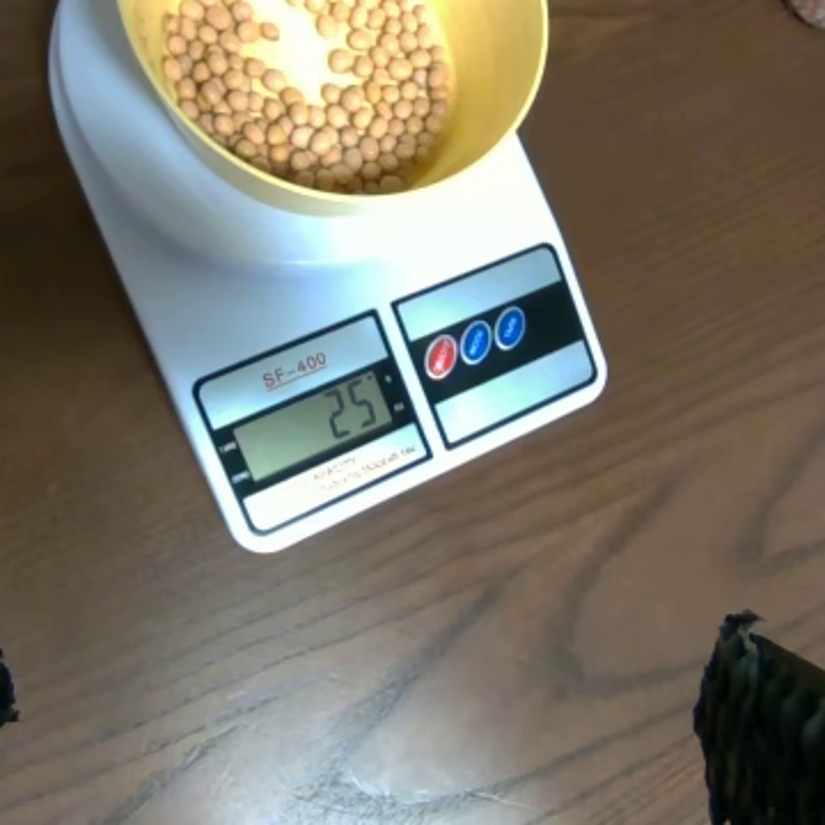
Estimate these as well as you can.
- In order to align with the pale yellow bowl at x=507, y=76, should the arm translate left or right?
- Right.
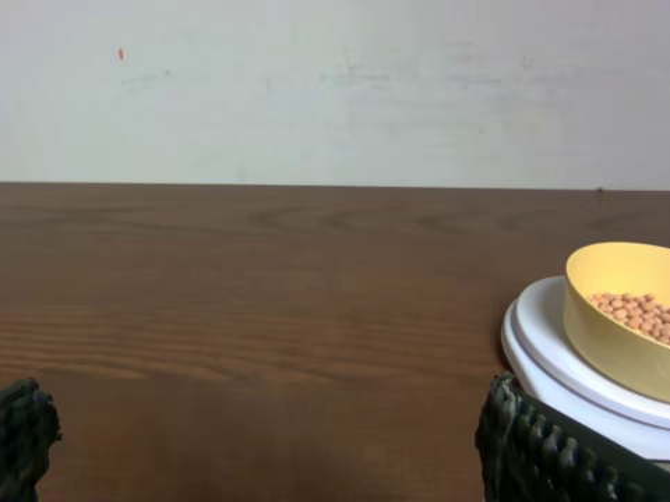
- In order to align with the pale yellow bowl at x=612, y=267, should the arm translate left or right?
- Right.
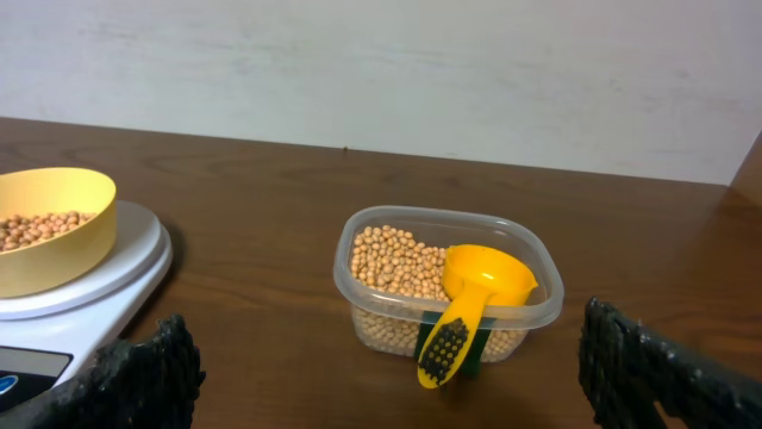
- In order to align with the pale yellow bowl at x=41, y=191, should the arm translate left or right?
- Left.
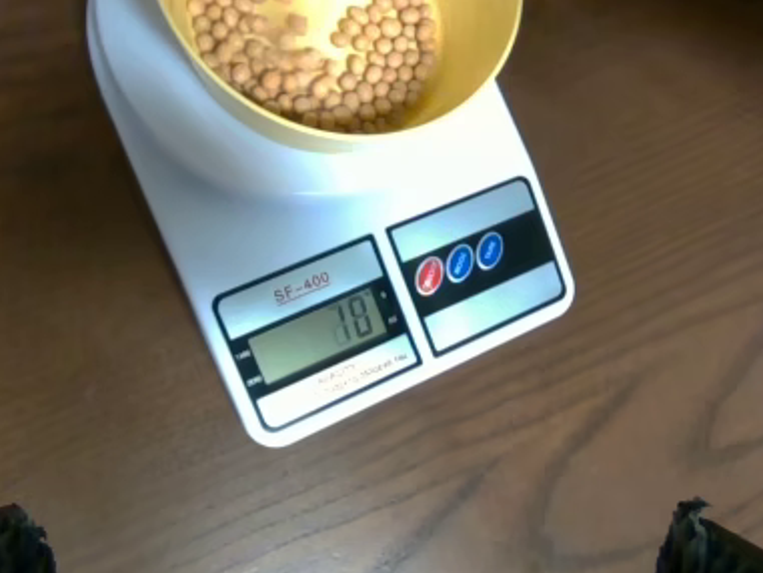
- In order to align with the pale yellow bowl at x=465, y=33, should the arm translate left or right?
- Right.
